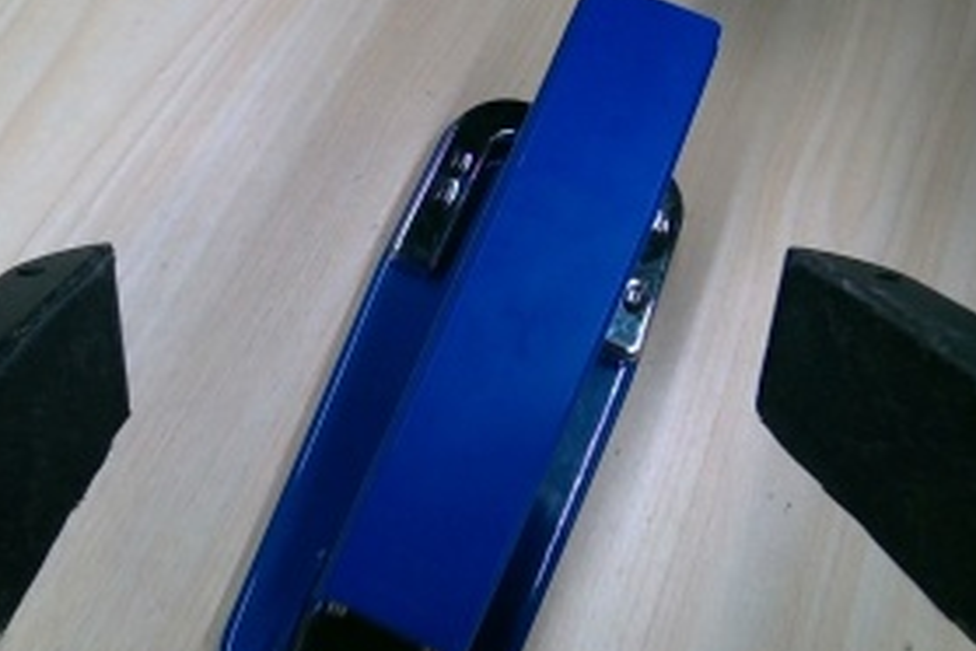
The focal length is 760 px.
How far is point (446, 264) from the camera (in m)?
0.157
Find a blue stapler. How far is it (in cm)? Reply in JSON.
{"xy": [400, 575], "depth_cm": 11.1}
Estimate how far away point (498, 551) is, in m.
0.110
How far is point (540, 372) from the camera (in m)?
0.113
